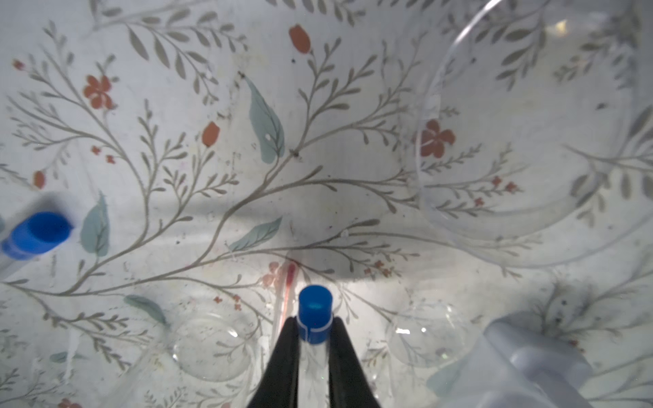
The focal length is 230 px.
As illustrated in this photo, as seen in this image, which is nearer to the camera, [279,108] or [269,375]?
[269,375]

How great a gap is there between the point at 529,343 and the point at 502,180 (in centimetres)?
7.3

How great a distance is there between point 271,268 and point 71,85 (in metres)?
0.11

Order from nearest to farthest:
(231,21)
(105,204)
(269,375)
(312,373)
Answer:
(269,375), (231,21), (105,204), (312,373)

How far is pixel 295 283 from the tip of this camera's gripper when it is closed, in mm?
24

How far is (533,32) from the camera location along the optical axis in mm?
82

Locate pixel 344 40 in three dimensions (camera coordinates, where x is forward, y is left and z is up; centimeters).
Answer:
(8.6, -1.1, 5.6)

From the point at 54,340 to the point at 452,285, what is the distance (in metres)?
0.22

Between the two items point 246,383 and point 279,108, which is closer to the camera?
point 279,108

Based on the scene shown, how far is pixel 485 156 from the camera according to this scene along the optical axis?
9.4 centimetres

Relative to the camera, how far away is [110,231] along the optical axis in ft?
0.36

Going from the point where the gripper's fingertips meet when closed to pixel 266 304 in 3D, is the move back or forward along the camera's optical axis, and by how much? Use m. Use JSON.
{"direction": "forward", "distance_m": 0.023}

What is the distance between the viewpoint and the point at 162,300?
119 millimetres

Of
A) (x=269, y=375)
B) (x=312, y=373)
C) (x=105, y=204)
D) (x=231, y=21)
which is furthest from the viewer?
(x=312, y=373)

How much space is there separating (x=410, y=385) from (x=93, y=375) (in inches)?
7.24

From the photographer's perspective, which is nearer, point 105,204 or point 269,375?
point 269,375

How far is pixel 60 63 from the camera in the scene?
0.302 ft

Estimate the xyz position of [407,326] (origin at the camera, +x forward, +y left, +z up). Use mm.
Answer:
(117, -47, -61)

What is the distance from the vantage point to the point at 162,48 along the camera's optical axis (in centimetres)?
8.9

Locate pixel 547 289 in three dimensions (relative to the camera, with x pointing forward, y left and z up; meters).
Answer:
(0.108, -0.110, -0.040)

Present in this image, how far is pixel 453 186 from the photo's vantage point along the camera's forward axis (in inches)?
3.84

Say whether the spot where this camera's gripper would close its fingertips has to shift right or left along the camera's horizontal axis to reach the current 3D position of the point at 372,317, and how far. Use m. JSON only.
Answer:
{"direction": "right", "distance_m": 0.031}

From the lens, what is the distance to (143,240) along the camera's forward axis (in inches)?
4.36

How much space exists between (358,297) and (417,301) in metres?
0.03

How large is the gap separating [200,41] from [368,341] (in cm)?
14.9

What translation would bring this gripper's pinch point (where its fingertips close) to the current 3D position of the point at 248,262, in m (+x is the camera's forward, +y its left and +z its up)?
(0.017, 0.031, 0.021)

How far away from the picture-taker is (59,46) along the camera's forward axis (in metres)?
0.09
